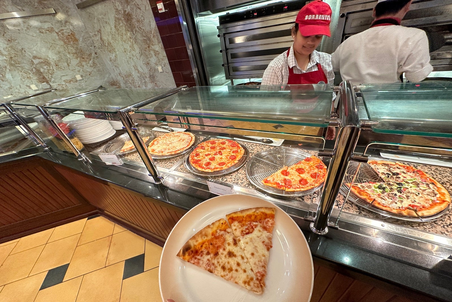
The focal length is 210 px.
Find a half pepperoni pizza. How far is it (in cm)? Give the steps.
Position in the image: (298, 176)
Opposite edges: (264, 184), (326, 169)
Apparent size = √((326 − 264)² + (184 − 169)²) = 64 px
True size ≈ 32.9 cm
Distance from the camera = focal length × true size / apparent size = 210 × 32.9 / 64 = 108.0 cm
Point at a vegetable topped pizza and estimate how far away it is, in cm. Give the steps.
Position in the image: (402, 190)
Opposite edges: (345, 184), (449, 200)
Apparent size = √((449 − 345)² + (200 − 184)²) = 105 px
True size ≈ 45.9 cm
Distance from the camera = focal length × true size / apparent size = 210 × 45.9 / 105 = 91.8 cm
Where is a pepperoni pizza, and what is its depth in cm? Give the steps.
Position in the image: (216, 154)
Opposite edges: (188, 160), (243, 149)
Apparent size = √((243 − 188)² + (160 − 149)²) = 56 px
True size ≈ 35.6 cm
Distance from the camera = focal length × true size / apparent size = 210 × 35.6 / 56 = 133.5 cm
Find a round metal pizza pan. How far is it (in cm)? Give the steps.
Position in the image: (272, 165)
Opposite edges: (245, 168), (322, 183)
Apparent size = √((322 − 245)² + (183 − 168)²) = 78 px
True size ≈ 44.5 cm
Distance from the camera = focal length × true size / apparent size = 210 × 44.5 / 78 = 119.8 cm
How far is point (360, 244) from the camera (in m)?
0.842
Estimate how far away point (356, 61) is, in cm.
164.8
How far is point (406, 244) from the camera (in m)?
0.802
